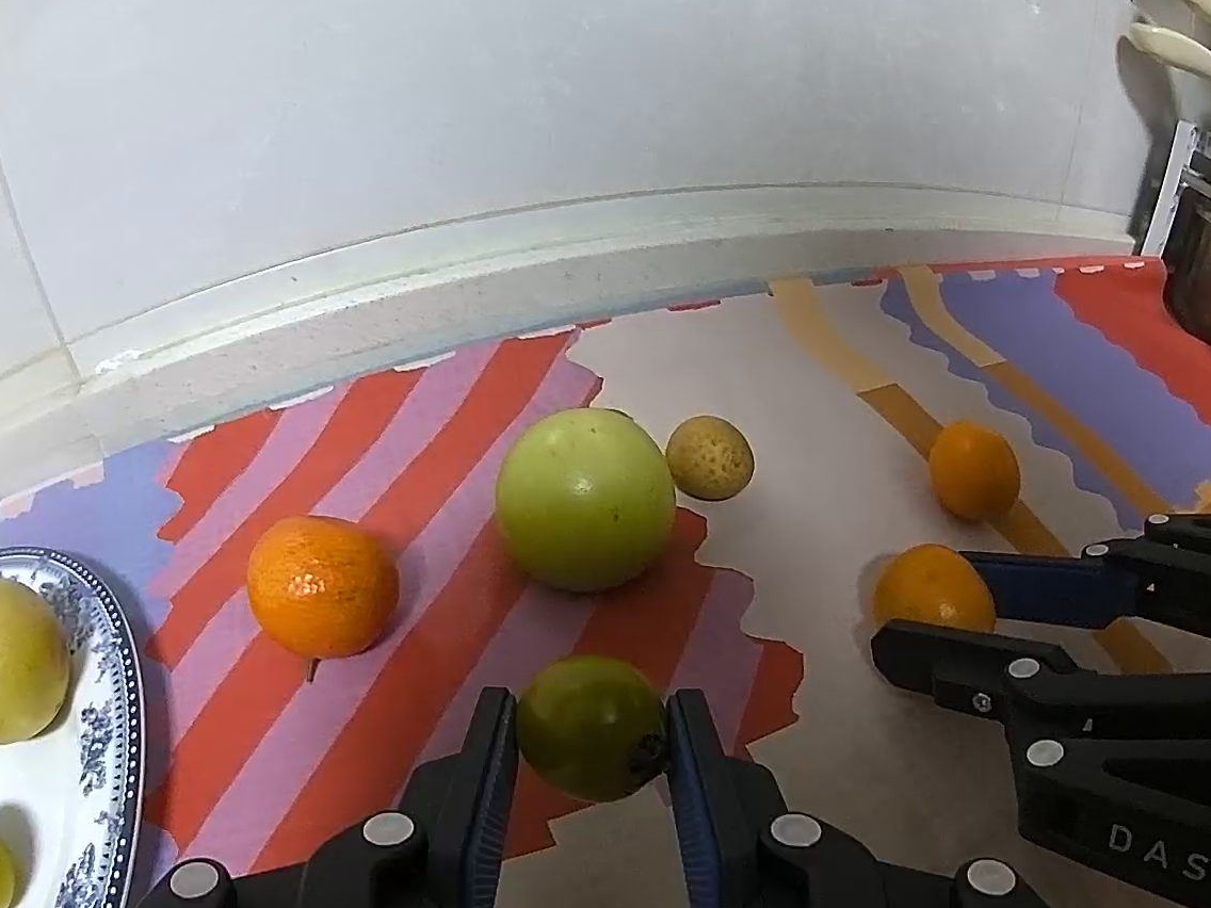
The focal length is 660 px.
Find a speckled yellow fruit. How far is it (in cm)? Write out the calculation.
Pixel: (708, 455)
Edge pixels: (693, 417), (726, 499)
Apparent span = sqrt((726 - 693)^2 + (499 - 417)^2) = 88 px
Physical span ≈ 2.8 cm
Depth = focal length * physical span / apparent span = 660 * 2.8 / 88 = 21.0 cm
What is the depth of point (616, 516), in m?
0.165
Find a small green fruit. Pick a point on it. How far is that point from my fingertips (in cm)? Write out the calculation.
Where the fingertips would meet: pixel (589, 714), depth ≈ 13.1 cm
Small green fruit: pixel (594, 741), depth ≈ 10.7 cm
Ahead = object depth - fingertip depth = 10.7 - 13.1 = -2.4 cm
Right of the fingertips ≈ 0.1 cm
Down from the fingertips ≈ -0.1 cm
Straight-line distance = sqrt(ahead^2 + right^2 + down^2) = sqrt((-2.4)^2 + 0.1^2 + (-0.1)^2) = 2.4 cm
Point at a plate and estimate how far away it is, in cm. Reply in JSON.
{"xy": [114, 671], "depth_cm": 15.1}
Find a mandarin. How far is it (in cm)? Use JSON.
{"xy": [322, 583], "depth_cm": 15.1}
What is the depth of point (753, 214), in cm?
27.3
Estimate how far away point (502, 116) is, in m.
0.210
